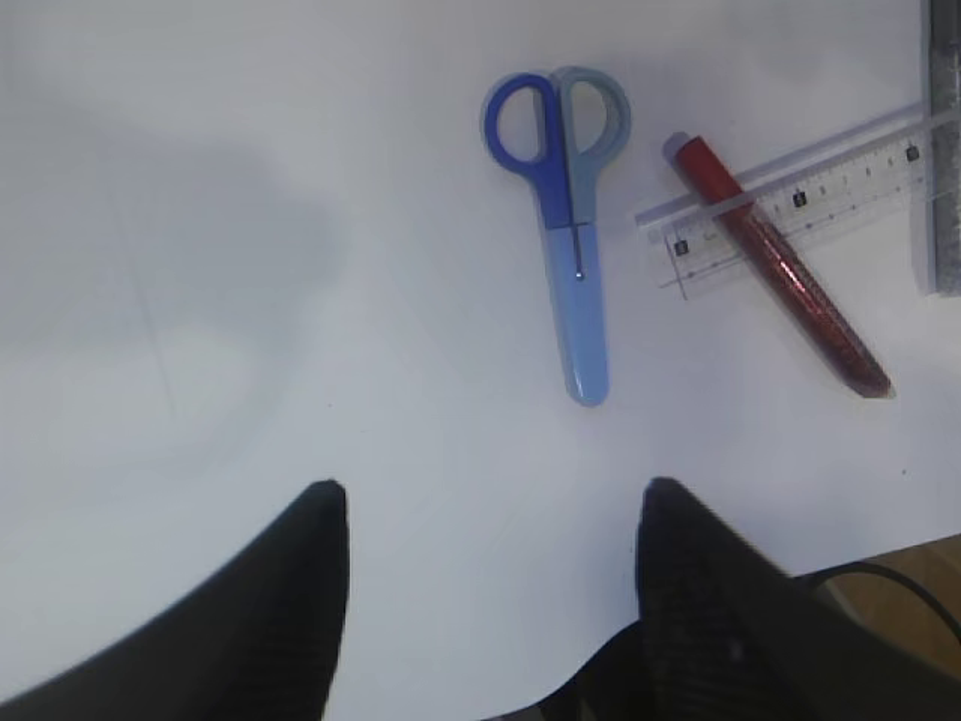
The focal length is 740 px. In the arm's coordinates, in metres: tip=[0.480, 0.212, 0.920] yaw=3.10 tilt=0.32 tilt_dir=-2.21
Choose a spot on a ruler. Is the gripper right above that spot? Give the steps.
Ruler: at (868, 171)
Where the gripper would land: (411, 380)
Error right in the image ≈ 0.175 m
Error up in the image ≈ 0.077 m
Image right, in the arm's axes = (cos(yaw), sin(yaw)) = (cos(3.10), sin(3.10)) = (-0.999, 0.042)
Image up, in the arm's axes = (-sin(yaw), cos(yaw)) = (-0.042, -0.999)
Move = error right × image right + error up × image up = 0.175 × (-0.999, 0.042) + 0.077 × (-0.042, -0.999) = (-0.178, -0.070) m
Goal = tip + move = (0.480, 0.212) + (-0.178, -0.070) = (0.302, 0.142) m
Distance to move = √((-0.178)² + (-0.070)²) = 0.191 m
Lined up (within 0.02 m)? 0.191 ≥ 0.02, so no
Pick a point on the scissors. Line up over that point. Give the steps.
Scissors: at (562, 173)
Where the gripper would land: (411, 380)
Error right in the image ≈ 0.054 m
Error up in the image ≈ 0.074 m
Image right, in the arm's axes = (cos(yaw), sin(yaw)) = (cos(3.10), sin(3.10)) = (-0.999, 0.042)
Image up, in the arm's axes = (-sin(yaw), cos(yaw)) = (-0.042, -0.999)
Move = error right × image right + error up × image up = 0.054 × (-0.999, 0.042) + 0.074 × (-0.042, -0.999) = (-0.057, -0.072) m
Goal = tip + move = (0.480, 0.212) + (-0.057, -0.072) = (0.423, 0.140) m
Distance to move = √((-0.057)² + (-0.072)²) = 0.092 m
Lined up already (within 0.02 m)? 0.092 ≥ 0.02, so no
